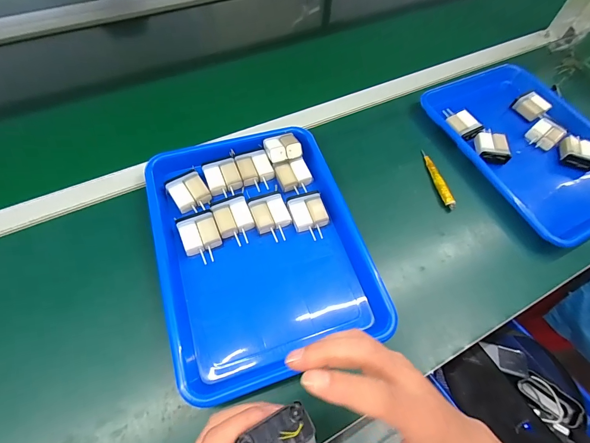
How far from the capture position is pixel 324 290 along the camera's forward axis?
0.413m

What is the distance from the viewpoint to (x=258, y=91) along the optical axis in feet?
4.441

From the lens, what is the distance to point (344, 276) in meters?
0.419

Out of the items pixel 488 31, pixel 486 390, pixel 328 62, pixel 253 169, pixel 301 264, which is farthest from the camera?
pixel 328 62

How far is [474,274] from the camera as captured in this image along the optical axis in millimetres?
446

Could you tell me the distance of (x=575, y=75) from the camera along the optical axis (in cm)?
67.5

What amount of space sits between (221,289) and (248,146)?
21.5cm

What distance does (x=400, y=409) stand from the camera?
7.55 inches

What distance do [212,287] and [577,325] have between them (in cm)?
91.5

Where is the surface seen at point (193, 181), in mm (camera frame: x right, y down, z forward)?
(-140, -56, 449)

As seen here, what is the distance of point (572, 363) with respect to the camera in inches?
42.60

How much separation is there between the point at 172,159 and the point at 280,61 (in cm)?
98.9

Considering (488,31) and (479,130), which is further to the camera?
(488,31)

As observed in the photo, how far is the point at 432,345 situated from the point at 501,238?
0.672 feet

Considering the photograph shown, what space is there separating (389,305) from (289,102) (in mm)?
1179

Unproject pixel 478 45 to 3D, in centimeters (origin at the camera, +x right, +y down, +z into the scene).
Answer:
(53.0, -50.6, 93.9)

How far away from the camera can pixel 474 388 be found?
0.633 metres

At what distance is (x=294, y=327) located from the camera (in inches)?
15.45

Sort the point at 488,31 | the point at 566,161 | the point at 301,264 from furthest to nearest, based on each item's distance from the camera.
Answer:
the point at 488,31 > the point at 566,161 > the point at 301,264

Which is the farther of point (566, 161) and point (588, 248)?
point (566, 161)

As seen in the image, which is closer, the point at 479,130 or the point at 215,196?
the point at 215,196

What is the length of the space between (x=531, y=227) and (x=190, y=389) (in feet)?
1.659

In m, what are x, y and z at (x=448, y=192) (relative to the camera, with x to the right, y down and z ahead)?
(0.234, -0.044, 0.497)
